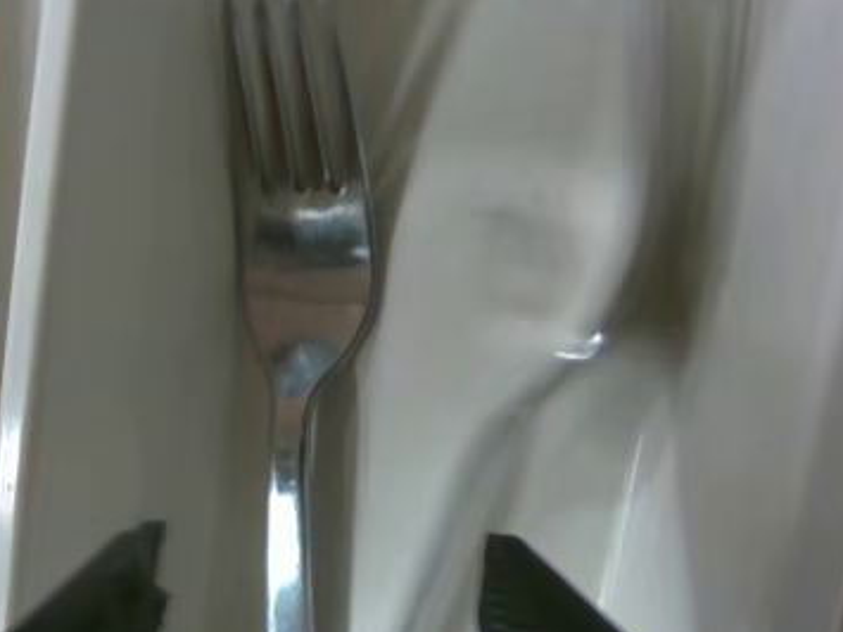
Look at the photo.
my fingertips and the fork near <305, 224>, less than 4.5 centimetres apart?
no
